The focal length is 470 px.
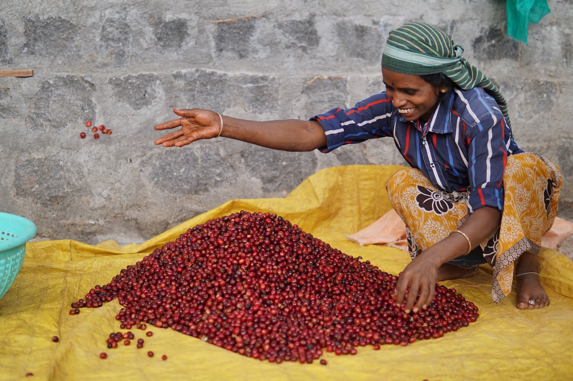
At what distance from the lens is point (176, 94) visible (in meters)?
3.58

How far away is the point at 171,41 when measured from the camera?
3527 millimetres

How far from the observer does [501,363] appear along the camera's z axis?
6.15ft

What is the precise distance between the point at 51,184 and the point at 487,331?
3136 mm

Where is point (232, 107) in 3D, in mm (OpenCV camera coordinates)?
(-429, -654, 3682)

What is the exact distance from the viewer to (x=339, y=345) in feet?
6.37

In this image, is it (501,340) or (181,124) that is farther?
(181,124)

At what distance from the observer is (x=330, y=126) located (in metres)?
2.87

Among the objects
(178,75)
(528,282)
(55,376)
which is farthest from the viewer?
(178,75)

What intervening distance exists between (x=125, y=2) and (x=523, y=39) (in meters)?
3.19

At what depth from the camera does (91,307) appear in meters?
2.41

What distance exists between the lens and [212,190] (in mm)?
3762

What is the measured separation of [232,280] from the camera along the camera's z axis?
2.26m

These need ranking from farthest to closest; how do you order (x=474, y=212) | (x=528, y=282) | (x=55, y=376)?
(x=528, y=282) → (x=474, y=212) → (x=55, y=376)

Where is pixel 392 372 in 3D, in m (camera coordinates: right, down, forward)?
(0.40, 0.70, 1.78)

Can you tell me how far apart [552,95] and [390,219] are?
195 cm

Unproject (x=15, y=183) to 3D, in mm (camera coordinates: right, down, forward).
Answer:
(-2040, -56, 3506)

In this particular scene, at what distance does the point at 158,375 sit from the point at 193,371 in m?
0.13

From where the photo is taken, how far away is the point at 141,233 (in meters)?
3.76

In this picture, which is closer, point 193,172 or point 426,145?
point 426,145

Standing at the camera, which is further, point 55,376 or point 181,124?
point 181,124

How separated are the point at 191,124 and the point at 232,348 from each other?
1.29m

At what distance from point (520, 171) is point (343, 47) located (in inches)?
75.0
